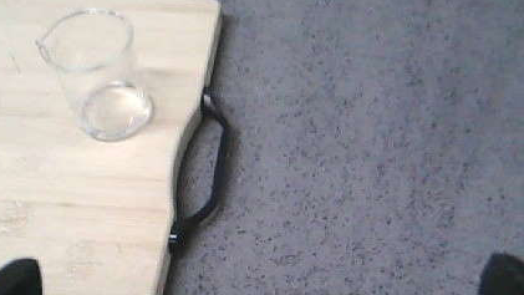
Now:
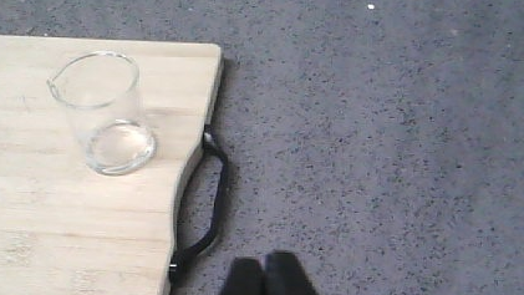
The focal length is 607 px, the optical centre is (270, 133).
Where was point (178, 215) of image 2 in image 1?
[177, 183]
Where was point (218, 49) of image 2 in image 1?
[216, 3]
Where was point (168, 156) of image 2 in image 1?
[166, 120]
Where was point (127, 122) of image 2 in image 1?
[122, 84]
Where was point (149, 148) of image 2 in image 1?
[146, 112]
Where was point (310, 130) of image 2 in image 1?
[313, 91]
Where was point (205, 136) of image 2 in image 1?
[205, 98]
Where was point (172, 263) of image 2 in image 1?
[172, 234]
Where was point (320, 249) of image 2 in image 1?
[324, 218]
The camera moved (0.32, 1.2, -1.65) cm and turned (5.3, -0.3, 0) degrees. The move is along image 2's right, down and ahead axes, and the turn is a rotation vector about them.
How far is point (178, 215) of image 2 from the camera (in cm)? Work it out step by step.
In image 1: (177, 183)
Lens distortion: small
Without the rotation = (177, 183) rotated by (-5.3, 0.3, 0) degrees = (179, 240)
Disparity in y = 240 − 215 = 25 px
Pixels from centre = 240 − 133 = 107 px
Depth = (focal length × move down − pixels from centre × move ahead) ÷ disparity = (607 × 1.2 − 107 × (-1.65)) ÷ 25 = (728.4 − (-176.55)) ÷ 25 = 904.95 ÷ 25 = 36.2 cm
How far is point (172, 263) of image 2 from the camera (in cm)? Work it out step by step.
In image 1: (172, 234)
Lens distortion: small
Without the rotation = (172, 234) rotated by (-5.3, 0.3, 0) degrees = (173, 293)
Disparity in y = 293 − 263 = 30 px
Pixels from centre = 293 − 133 = 160 px
Depth = (focal length × move down − pixels from centre × move ahead) ÷ disparity = (607 × 1.2 − 160 × (-1.65)) ÷ 30 = (728.4 − (-264)) ÷ 30 = 992.4 ÷ 30 = 33.1 cm
